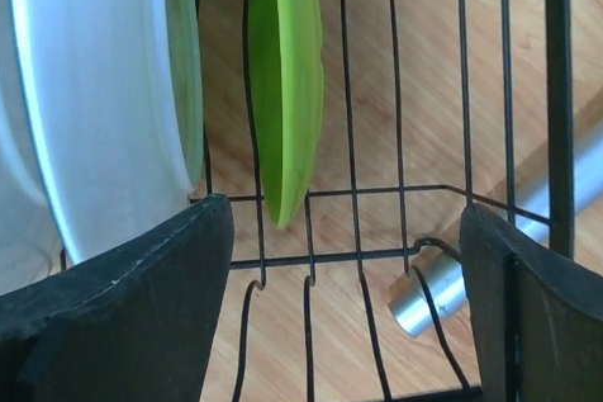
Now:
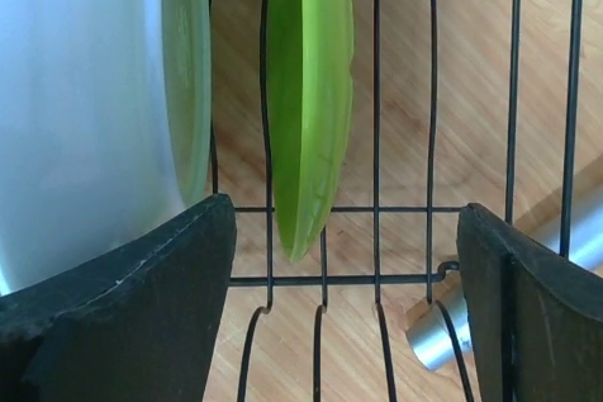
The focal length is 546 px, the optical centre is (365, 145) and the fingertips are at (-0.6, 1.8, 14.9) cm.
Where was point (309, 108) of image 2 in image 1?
[288, 107]
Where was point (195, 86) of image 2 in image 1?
[189, 91]
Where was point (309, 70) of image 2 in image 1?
[287, 72]
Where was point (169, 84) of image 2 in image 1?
[175, 86]
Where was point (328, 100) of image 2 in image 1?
[305, 100]
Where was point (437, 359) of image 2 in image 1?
[417, 326]
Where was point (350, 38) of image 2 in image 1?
[320, 41]
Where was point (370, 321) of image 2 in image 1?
[356, 298]
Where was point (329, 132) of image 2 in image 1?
[307, 129]
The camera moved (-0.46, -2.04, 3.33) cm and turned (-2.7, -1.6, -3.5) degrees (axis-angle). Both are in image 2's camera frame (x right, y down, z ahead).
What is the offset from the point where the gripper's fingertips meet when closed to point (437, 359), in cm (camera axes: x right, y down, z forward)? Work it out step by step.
In image 1: (417, 326)
Lens distortion: small
Without the rotation = (417, 326) rotated by (2.7, 1.6, 3.5) degrees = (421, 302)
Disparity in y = 302 − 359 = -57 px
Pixels from centre = 302 − 145 = 157 px
Depth = (focal length × move down − pixels from centre × move ahead) ÷ disparity = (546 × (-2.04) − 157 × 3.33) ÷ (-57) = (-1113.84 − 522.81) ÷ (-57) = -1636.65 ÷ (-57) = 28.7 cm
Right of the camera = (x − centre x) × depth ÷ focal length = (437 − 365) × 28.7 ÷ 546 = 3.8 cm
Down from the camera = (y − centre y) × depth ÷ focal length = (359 − 145) × 28.7 ÷ 546 = 11.2 cm
Offset = (right, down, depth) − fingertips = (3.8, 11.2, 28.7) − (-0.6, 1.8, 14.9) = (4.4, 9.4, 13.8) cm
Between the fingers? no
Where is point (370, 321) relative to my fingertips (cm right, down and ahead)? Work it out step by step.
In image 1: (356, 298)
Lens distortion: small
Without the rotation = (356, 298) rotated by (2.7, 1.6, 3.5) degrees = (363, 270)
Disparity in y = 270 − 321 = -51 px
Pixels from centre = 270 − 145 = 125 px
Depth = (focal length × move down − pixels from centre × move ahead) ÷ disparity = (546 × (-2.04) − 125 × 3.33) ÷ (-51) = (-1113.84 − 416.25) ÷ (-51) = -1530.09 ÷ (-51) = 30.0 cm
Right of the camera = (x − centre x) × depth ÷ focal length = (370 − 365) × 30.0 ÷ 546 = 0.3 cm
Down from the camera = (y − centre y) × depth ÷ focal length = (321 − 145) × 30.0 ÷ 546 = 9.7 cm
Offset = (right, down, depth) − fingertips = (0.3, 9.7, 30.0) − (-0.6, 1.8, 14.9) = (0.9, 7.9, 15.1) cm
Between the fingers? no
